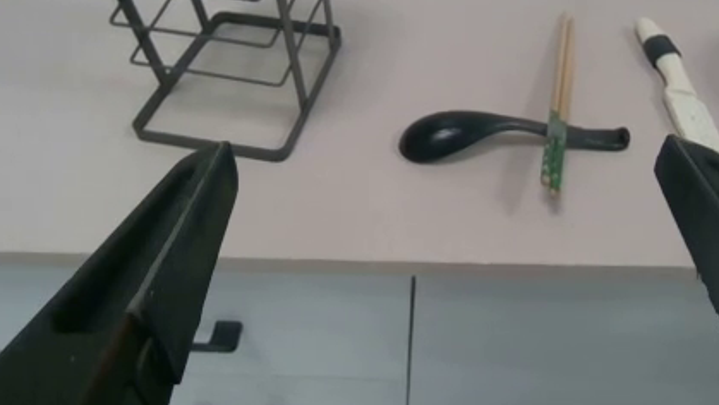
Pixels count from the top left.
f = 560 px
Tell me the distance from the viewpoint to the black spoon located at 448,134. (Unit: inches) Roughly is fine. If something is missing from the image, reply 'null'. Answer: 14
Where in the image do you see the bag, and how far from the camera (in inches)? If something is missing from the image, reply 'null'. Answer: null
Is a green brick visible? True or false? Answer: False
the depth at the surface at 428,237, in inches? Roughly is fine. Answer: 13
